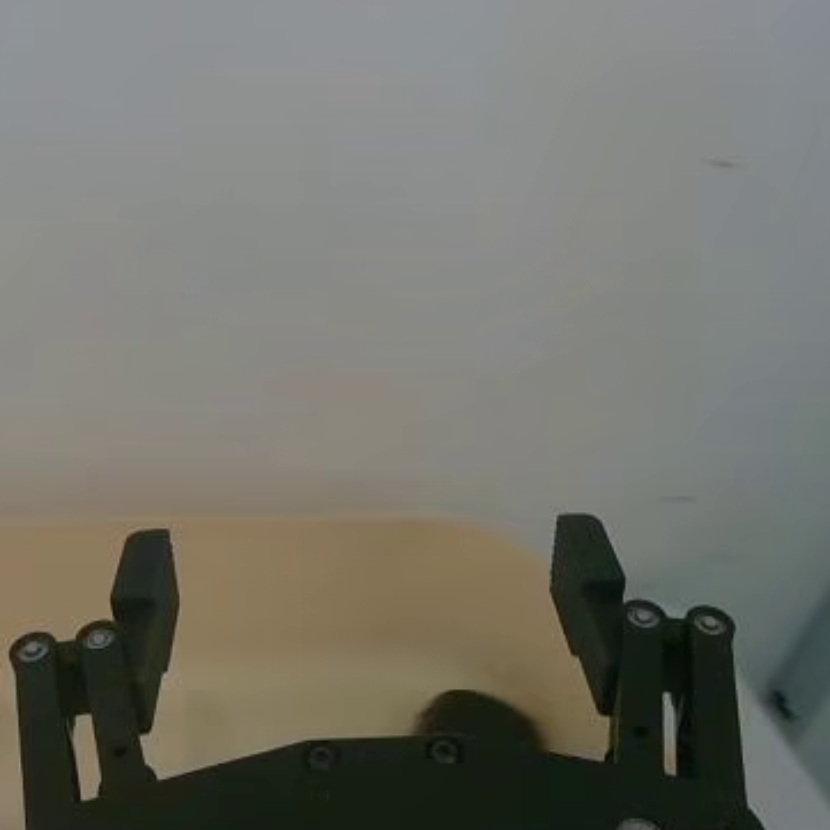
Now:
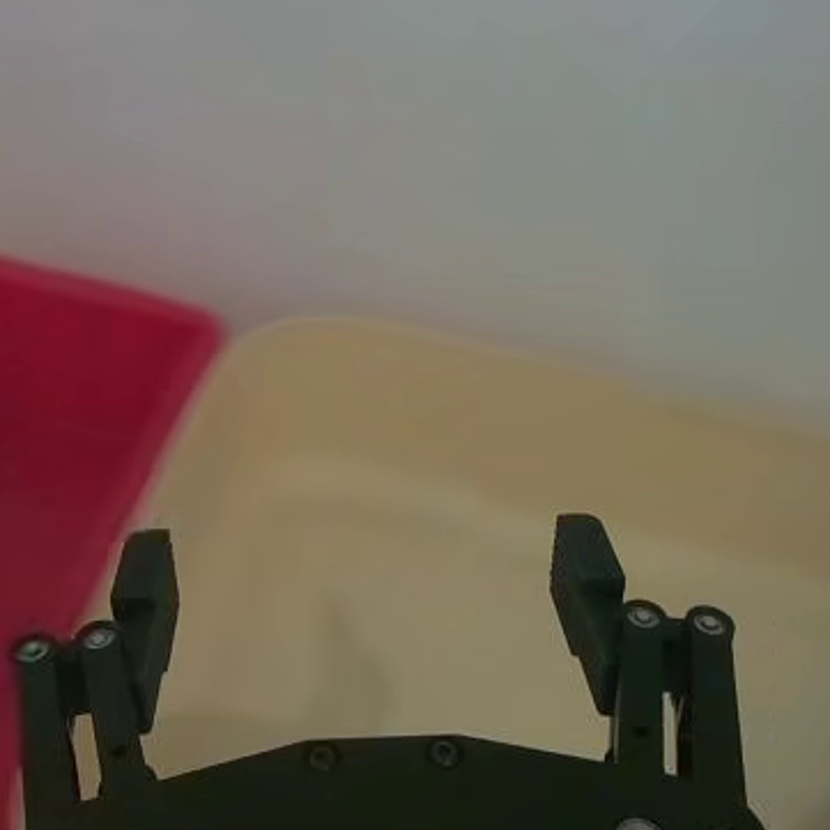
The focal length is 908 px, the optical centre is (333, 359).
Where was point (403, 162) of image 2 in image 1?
out of view
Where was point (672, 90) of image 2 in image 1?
[6, 199]
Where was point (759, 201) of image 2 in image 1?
[138, 294]
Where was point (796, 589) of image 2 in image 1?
[280, 665]
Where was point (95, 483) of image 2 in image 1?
out of view
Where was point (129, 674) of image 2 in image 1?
on the gripper
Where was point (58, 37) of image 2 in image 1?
out of view
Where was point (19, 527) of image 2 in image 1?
out of view
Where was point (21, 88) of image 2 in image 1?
out of view
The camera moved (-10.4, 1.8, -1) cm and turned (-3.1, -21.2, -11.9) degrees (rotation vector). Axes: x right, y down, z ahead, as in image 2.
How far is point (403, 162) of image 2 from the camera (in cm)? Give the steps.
Match in image 1: out of view, so can't triangulate
Depth ≈ 37.7 cm
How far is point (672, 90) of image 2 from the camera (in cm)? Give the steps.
Match in image 1: (6, 199)
Lens distortion: small
Corrected for the turn = (6, 199) rotated by (3.1, 21.2, 11.9) degrees = (394, 130)
Parallax in x = 394 - 672 = -278 px
Pixels from centre = 394 - 333 = 61 px
Depth = (focal length · move right - pixels from centre · move ahead) / parallax = (908 · (-10.4) - 61 · (-1)) / (-278) = (-9443.2 - (-61)) / (-278) = -9382.2 / (-278) = 33.7 cm
